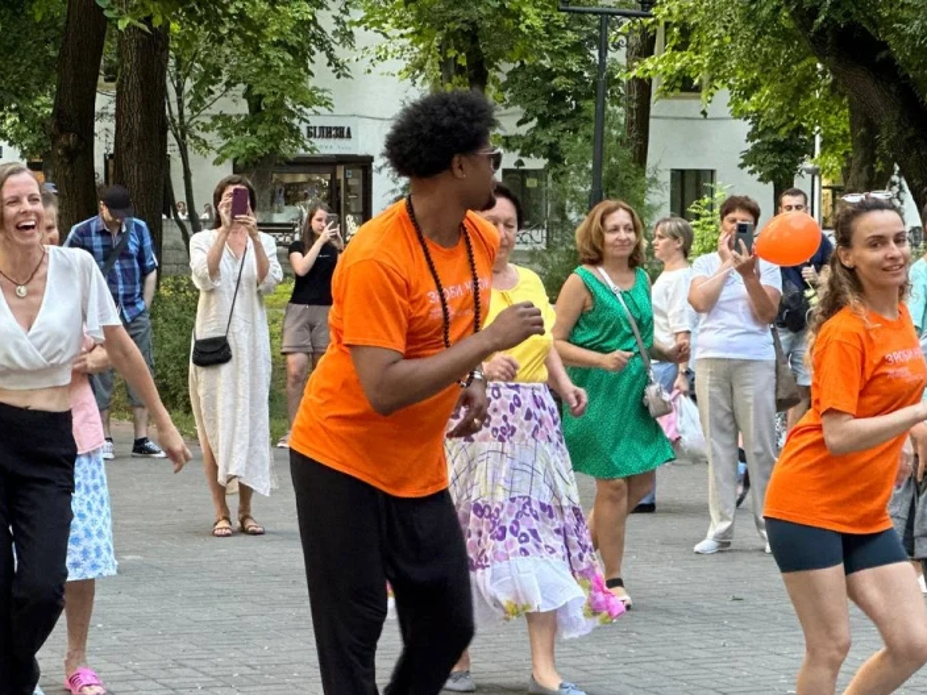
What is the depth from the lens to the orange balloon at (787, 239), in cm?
787.1
